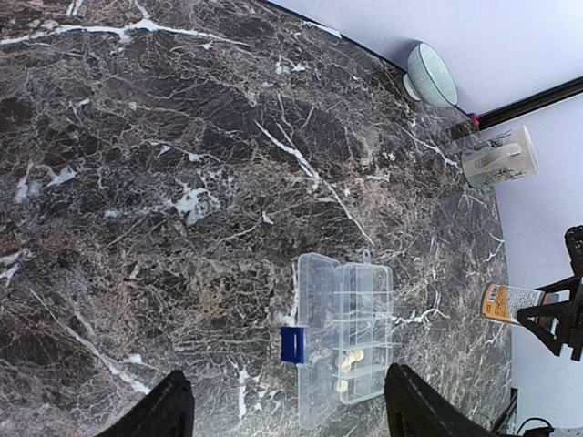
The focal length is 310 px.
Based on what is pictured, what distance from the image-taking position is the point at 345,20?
37.8 centimetres

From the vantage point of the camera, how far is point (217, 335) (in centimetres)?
20.4

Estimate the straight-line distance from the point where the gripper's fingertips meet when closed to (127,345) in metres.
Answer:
0.13

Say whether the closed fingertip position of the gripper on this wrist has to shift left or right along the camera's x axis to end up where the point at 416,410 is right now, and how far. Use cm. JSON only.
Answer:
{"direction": "right", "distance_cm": 3.2}

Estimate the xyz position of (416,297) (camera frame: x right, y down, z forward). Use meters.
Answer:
(0.160, 0.093, 0.346)

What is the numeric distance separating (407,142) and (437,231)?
0.433 ft

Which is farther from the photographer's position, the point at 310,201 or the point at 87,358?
the point at 310,201

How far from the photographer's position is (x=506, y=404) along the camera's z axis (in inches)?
20.51

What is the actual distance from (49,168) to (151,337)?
0.415 feet

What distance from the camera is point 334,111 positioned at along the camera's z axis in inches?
12.76

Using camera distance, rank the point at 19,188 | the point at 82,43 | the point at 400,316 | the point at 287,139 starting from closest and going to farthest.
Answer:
the point at 19,188
the point at 82,43
the point at 287,139
the point at 400,316

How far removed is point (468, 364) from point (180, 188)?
1.625ft

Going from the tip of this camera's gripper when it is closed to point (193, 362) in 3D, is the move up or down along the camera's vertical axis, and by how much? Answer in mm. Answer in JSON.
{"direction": "down", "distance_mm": 42}

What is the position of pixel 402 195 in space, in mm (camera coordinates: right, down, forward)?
(146, -30, 366)

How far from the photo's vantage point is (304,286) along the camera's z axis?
0.26 m

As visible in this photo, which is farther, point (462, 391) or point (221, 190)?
point (462, 391)

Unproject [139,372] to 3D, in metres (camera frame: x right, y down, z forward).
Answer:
(-0.091, 0.097, 0.168)

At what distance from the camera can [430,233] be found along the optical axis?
39.0 cm

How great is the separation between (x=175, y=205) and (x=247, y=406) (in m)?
0.16

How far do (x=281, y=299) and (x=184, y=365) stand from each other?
0.09 meters

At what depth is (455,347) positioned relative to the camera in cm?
39.0

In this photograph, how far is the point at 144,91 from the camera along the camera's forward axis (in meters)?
0.20

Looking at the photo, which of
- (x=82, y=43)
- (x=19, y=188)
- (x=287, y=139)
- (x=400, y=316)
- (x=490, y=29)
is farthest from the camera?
(x=490, y=29)

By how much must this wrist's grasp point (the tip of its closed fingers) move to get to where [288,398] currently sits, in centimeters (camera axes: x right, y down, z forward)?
(0.1, 8.9, 13.1)

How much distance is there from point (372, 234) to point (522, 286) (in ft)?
1.93

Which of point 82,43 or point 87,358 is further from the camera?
point 82,43

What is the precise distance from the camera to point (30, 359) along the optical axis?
130mm
